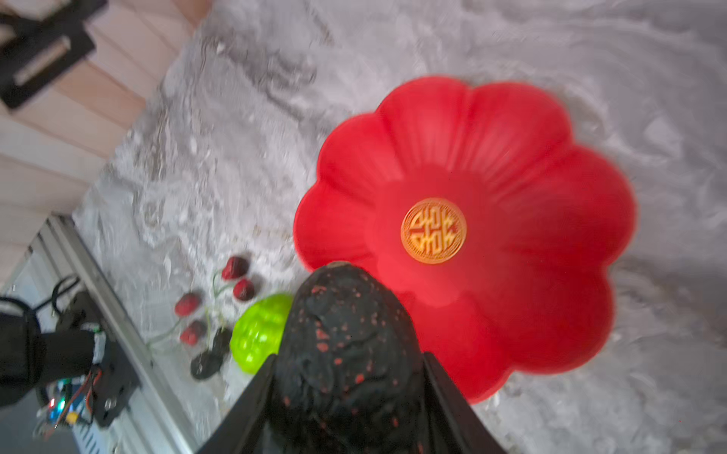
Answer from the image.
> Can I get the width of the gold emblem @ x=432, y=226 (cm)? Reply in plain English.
The estimated width of the gold emblem @ x=432, y=226 is 6.0 cm.
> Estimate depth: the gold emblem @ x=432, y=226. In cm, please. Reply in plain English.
From the lens, the gold emblem @ x=432, y=226 is about 25.5 cm away.
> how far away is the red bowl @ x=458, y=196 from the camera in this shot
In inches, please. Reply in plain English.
The red bowl @ x=458, y=196 lies at roughly 10.0 in from the camera.
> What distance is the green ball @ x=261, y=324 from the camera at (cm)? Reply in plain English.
The camera sees the green ball @ x=261, y=324 at a depth of 22.2 cm.
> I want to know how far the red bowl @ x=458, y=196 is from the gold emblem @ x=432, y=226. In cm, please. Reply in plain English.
Straight-line distance, the red bowl @ x=458, y=196 to the gold emblem @ x=432, y=226: 3.8 cm.
